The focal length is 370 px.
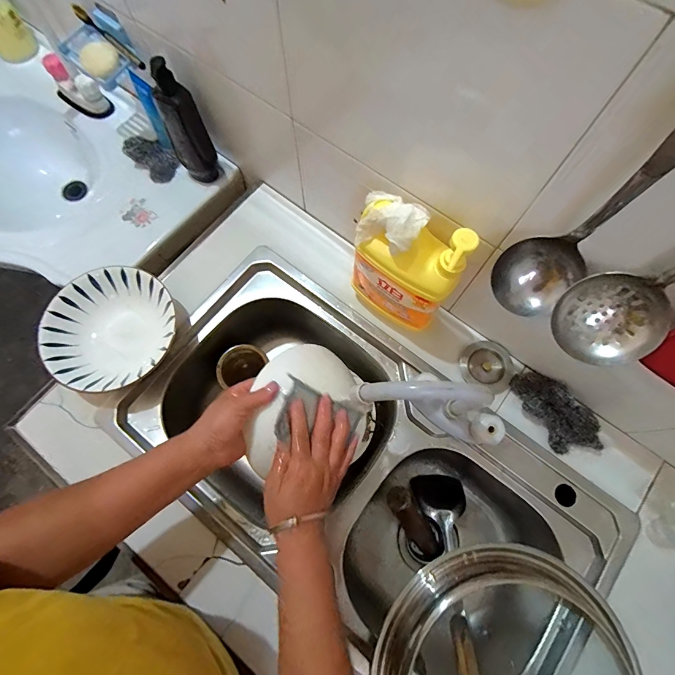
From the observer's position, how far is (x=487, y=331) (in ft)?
2.026

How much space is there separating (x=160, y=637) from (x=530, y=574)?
1.476ft

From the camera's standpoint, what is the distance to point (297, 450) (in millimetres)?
408

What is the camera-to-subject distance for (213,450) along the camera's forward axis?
1.349ft

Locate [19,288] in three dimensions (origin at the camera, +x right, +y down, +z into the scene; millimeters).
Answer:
(-1284, -197, 1489)

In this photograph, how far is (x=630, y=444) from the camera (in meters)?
0.572

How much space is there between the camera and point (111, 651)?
253 mm

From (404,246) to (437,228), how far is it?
0.059 m

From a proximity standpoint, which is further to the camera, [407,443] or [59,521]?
[407,443]

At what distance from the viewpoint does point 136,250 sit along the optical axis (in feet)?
2.323

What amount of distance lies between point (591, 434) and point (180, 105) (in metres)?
0.834

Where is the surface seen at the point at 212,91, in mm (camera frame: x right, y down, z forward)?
(-234, -461, 691)

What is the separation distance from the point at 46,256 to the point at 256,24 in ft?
1.965

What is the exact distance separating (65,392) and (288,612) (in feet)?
1.635

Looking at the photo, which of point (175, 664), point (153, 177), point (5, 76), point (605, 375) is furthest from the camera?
point (5, 76)

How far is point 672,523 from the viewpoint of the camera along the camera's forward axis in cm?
48.0

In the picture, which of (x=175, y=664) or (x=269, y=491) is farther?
(x=269, y=491)

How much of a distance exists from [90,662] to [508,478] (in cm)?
54.2

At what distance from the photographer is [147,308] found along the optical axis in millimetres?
619

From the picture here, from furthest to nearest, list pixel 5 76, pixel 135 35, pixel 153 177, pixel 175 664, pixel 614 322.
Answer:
pixel 5 76 > pixel 153 177 > pixel 135 35 > pixel 614 322 > pixel 175 664

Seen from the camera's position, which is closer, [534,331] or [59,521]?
[59,521]

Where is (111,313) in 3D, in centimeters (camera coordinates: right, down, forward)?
(-38.2, -4.1, 62.2)

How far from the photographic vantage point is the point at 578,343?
39.1 centimetres
